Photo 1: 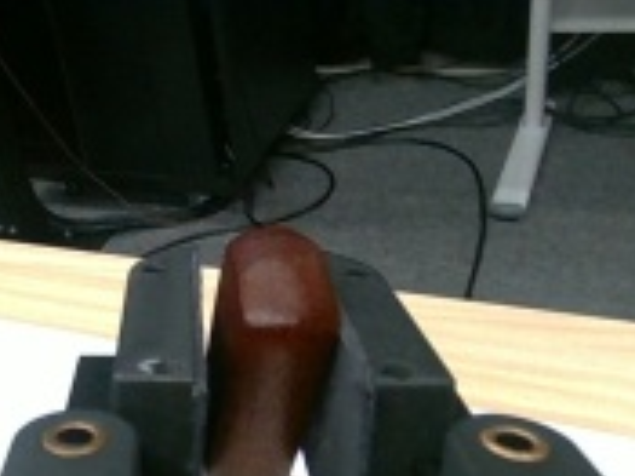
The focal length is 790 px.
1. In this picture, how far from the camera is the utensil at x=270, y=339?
0.084 meters
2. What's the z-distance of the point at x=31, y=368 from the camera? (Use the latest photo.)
0.368 meters
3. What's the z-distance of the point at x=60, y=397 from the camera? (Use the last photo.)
0.349 meters
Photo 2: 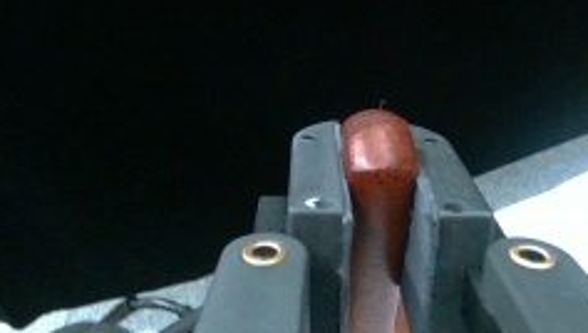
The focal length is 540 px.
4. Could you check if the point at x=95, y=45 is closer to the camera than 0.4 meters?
no
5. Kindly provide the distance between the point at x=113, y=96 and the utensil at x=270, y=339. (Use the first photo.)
1.558 meters
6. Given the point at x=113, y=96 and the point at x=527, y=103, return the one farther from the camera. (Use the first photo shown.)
the point at x=527, y=103
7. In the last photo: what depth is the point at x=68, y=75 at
0.994 meters
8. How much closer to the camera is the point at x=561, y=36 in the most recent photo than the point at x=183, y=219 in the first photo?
0.635 meters
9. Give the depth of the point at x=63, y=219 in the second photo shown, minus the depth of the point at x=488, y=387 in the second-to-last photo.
0.797 meters
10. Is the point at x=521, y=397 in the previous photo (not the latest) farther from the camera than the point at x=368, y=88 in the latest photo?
no
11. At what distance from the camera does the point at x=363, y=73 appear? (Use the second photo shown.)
1.073 meters
